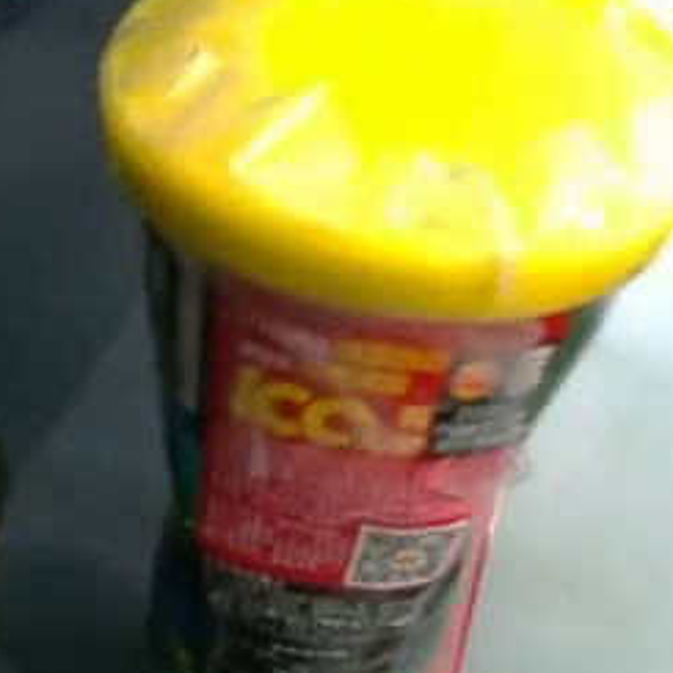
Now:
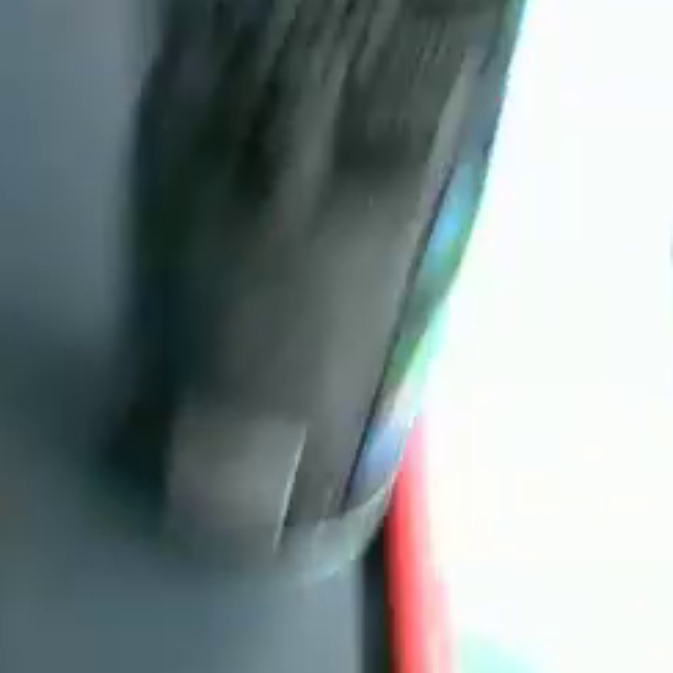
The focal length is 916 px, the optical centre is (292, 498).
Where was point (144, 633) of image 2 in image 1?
out of view
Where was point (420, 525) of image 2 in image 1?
out of view
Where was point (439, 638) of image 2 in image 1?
out of view
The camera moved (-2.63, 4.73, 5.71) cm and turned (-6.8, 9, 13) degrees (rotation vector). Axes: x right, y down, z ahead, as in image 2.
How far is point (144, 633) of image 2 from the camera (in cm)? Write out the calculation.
Same point in image 1: out of view, so can't triangulate
Depth by eye ~ 19.1 cm
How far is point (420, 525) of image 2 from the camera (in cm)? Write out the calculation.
Same point in image 1: out of view, so can't triangulate
Depth by eye ~ 21.5 cm
